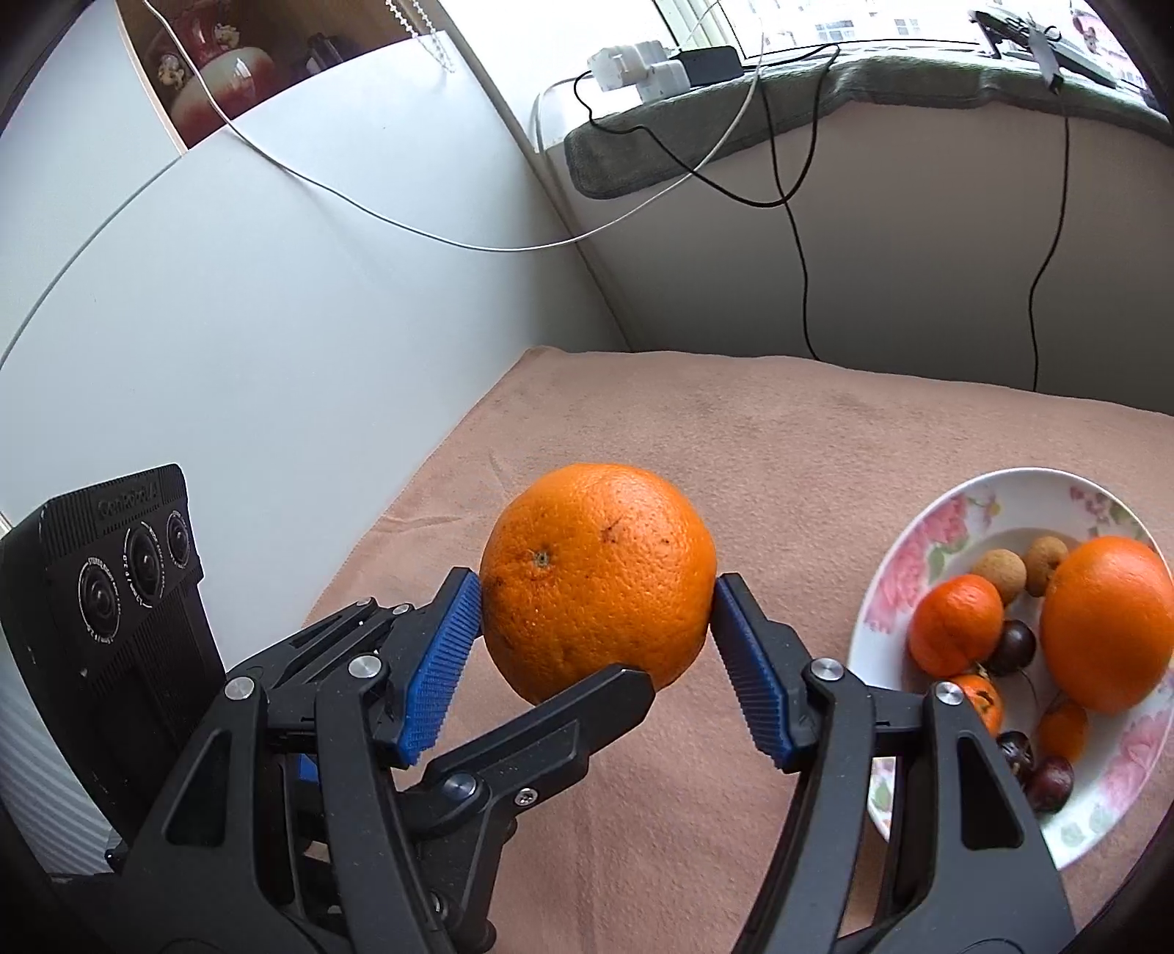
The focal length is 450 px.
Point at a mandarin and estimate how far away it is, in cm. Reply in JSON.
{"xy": [954, 624], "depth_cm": 11.1}
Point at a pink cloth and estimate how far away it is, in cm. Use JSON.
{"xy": [734, 441], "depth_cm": 27.2}
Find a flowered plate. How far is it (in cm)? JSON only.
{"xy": [954, 514], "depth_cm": 14.8}
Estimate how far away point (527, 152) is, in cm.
42.2
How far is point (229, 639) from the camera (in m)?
0.273
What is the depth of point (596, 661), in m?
0.097
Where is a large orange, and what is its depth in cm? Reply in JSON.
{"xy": [599, 580], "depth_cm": 10.0}
